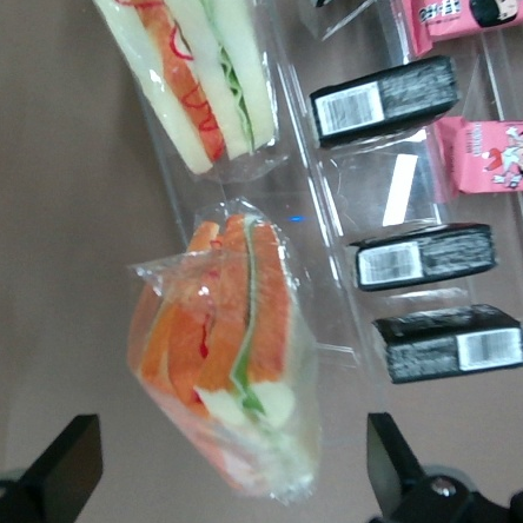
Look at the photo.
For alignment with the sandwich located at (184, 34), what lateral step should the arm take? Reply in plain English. About 23 mm to the left, I think.
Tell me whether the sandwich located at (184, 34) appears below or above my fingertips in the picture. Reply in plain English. In the picture, the sandwich located at (184, 34) is above the fingertips.
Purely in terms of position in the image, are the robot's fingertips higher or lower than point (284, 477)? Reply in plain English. In the image, the robot's fingertips appear higher than point (284, 477).
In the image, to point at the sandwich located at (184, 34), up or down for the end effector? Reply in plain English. I'd say up.
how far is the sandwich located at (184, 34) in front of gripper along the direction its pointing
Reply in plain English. The sandwich located at (184, 34): 40 mm.
